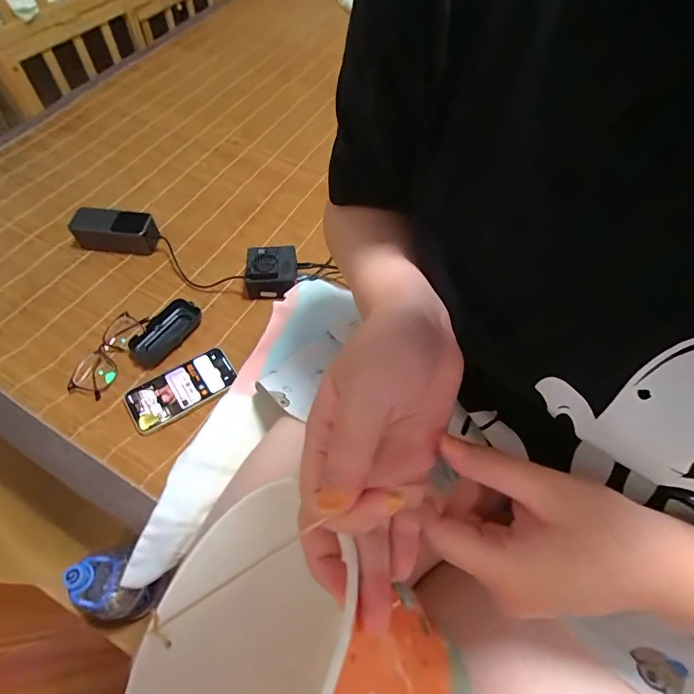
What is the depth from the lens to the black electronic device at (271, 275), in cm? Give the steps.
Opposite edges: (271, 246), (271, 298)
Physical size across the line of sight ~ 8.6 cm
Size in the image = 298 - 246 = 52 px
Focal length ~ 410 px
Distance = focal length * physical size / size in the image = 410 * 8.6 / 52 = 67.8 cm
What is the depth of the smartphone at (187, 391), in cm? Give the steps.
Opposite edges: (131, 418), (233, 366)
Physical size across the line of sight ~ 16.2 cm
Size in the image = sqrt((233 - 131)**2 + (418 - 366)**2) = 114 px
Distance = focal length * physical size / size in the image = 410 * 16.2 / 114 = 58.3 cm
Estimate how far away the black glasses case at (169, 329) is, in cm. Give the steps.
Opposite edges: (134, 362), (196, 306)
Physical size across the line of sight ~ 12.8 cm
Size in the image = sqrt((196 - 134)**2 + (362 - 306)**2) = 84 px
Distance = focal length * physical size / size in the image = 410 * 12.8 / 84 = 62.5 cm
